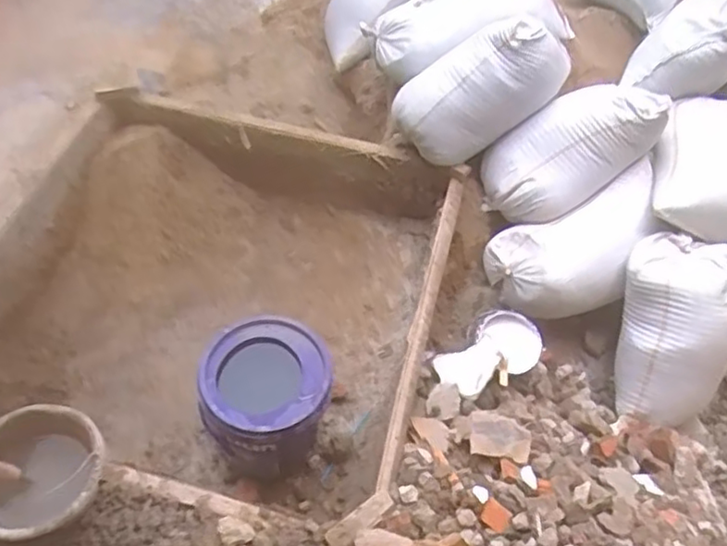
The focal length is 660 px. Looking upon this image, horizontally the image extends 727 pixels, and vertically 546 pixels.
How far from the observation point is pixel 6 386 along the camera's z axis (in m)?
1.622

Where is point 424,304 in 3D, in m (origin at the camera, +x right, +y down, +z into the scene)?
(0.151, 0.077, 1.661)

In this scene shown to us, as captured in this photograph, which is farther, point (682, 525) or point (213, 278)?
point (213, 278)

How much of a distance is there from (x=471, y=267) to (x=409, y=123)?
0.451 m

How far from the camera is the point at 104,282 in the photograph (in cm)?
180.0

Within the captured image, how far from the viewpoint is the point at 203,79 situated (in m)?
2.296

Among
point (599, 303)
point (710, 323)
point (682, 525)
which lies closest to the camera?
point (682, 525)

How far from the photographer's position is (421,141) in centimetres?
182.4

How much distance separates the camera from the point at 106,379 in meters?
1.742

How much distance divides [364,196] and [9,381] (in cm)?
107.4

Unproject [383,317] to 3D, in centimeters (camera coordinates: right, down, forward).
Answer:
(5.8, 13.0, 192.6)

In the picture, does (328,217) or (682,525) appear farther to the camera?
(328,217)

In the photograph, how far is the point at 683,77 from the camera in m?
1.789

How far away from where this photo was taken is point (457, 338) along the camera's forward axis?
1.910m

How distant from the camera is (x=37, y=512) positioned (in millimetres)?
1185

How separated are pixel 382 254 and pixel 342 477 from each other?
0.666 metres

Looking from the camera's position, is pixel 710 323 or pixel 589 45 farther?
pixel 589 45

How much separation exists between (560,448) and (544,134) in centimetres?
81.3

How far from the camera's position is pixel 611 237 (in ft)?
5.707

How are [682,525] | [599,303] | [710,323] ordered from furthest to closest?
1. [599,303]
2. [710,323]
3. [682,525]

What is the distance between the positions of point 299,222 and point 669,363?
1.074 metres

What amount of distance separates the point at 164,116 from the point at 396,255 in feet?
2.557

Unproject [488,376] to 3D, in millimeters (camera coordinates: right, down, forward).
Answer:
(316, 260, 1675)
